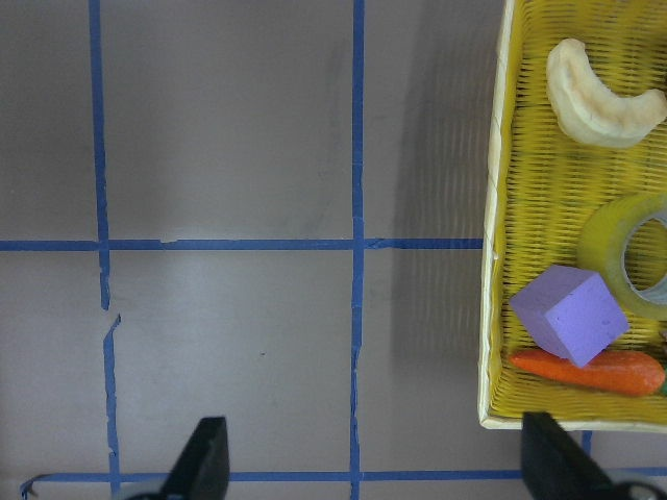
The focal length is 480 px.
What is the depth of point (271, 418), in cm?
48.7
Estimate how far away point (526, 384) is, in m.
0.46
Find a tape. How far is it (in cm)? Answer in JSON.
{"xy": [608, 233], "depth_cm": 42.3}
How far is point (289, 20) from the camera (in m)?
0.44
